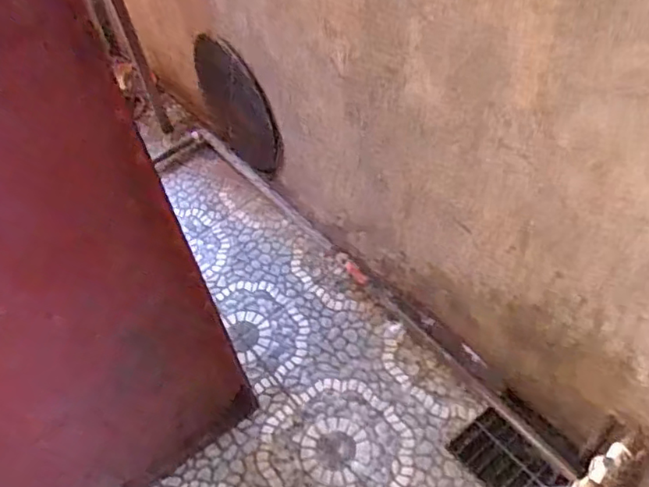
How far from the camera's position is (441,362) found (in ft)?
5.013

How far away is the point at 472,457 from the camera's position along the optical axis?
1376 mm

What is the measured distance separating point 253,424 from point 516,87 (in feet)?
3.178

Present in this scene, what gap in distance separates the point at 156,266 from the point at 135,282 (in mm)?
45

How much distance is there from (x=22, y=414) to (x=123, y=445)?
0.221 meters

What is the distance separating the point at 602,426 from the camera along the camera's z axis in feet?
3.992

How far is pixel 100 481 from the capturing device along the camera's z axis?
1.289 m

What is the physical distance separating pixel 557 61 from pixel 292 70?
76.4 centimetres

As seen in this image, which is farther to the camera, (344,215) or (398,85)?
(344,215)

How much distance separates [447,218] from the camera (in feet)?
4.246

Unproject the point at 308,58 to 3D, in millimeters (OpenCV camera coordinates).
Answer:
(-36, -421, 1388)

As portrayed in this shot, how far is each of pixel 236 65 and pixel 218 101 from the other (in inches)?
7.68

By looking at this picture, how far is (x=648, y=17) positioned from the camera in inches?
28.23

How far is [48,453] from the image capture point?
1.214m

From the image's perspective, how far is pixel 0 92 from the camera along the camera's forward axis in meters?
0.770

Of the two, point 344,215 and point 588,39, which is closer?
point 588,39

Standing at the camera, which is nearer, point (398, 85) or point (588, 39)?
point (588, 39)

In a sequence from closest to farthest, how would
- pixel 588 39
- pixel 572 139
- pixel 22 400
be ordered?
1. pixel 588 39
2. pixel 572 139
3. pixel 22 400

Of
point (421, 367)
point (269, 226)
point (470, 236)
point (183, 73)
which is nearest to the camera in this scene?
point (470, 236)

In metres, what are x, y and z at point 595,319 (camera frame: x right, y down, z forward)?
(0.476, 0.134, 1.073)

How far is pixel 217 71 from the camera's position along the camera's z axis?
6.057 feet

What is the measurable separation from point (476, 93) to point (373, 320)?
77.6 cm

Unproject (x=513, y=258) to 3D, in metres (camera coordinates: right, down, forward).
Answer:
(0.372, 0.030, 1.200)
